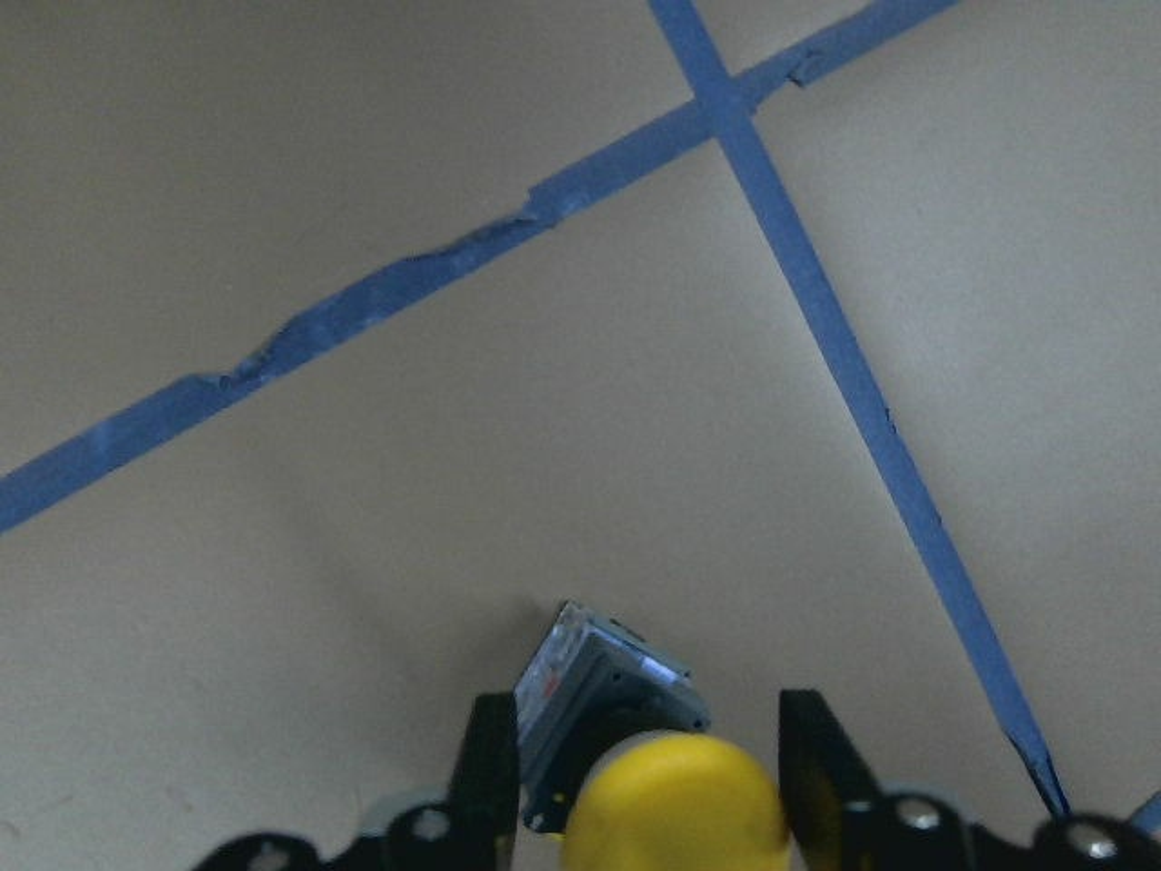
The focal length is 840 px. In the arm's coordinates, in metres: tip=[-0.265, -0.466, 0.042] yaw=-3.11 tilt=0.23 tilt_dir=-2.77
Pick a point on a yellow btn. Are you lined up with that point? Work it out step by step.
Yellow btn: pixel (675, 810)
Spot straight below the gripper: (646, 739)
Gap right in the image ≈ -0.003 m
Gap up in the image ≈ -0.002 m
Image right, in the arm's axes = (cos(yaw), sin(yaw)) = (cos(-3.11), sin(-3.11)) = (-1.000, -0.032)
Image up, in the arm's axes = (-sin(yaw), cos(yaw)) = (0.032, -1.000)
Move = gap right * image right + gap up * image up = -0.003 * (-1.000, -0.032) + (-0.002) * (0.032, -1.000) = (0.003, 0.002) m
Target = tip + move = (-0.265, -0.466) + (0.003, 0.002) = (-0.262, -0.464) m
Distance to move = sqrt(0.003^2 + 0.002^2) = 0.004 m
Lined up (within 0.02 m)? 0.004 < 0.02, so yes
